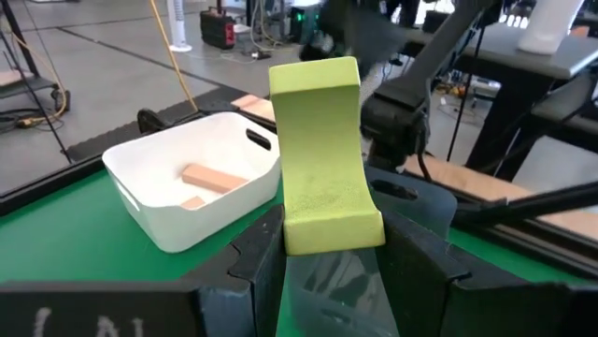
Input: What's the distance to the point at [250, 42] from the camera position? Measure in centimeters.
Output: The camera is 400.2 cm from the point at [250, 42].
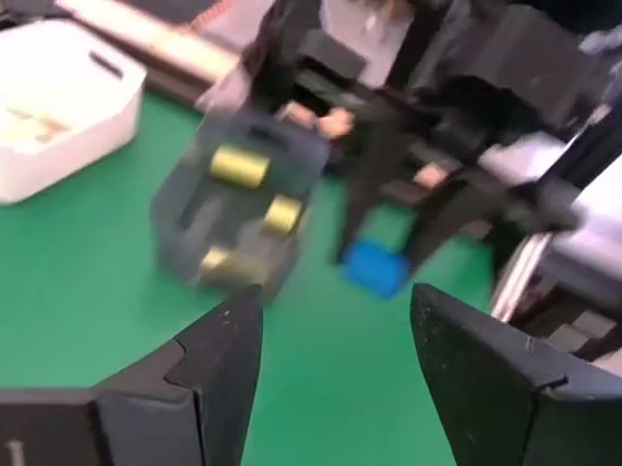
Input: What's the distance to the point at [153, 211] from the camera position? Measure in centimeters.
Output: The camera is 34.3 cm from the point at [153, 211].
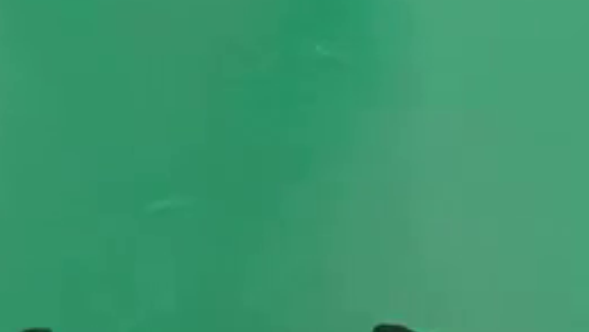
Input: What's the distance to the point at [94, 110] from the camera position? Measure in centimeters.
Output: The camera is 27.7 cm from the point at [94, 110].
